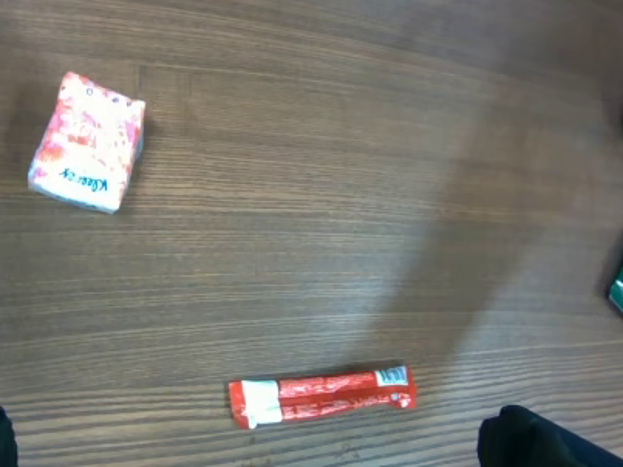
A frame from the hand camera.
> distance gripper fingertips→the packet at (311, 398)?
27.9 centimetres.
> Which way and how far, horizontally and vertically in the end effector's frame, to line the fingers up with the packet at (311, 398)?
4.1 centimetres to the right, 18.0 centimetres down.
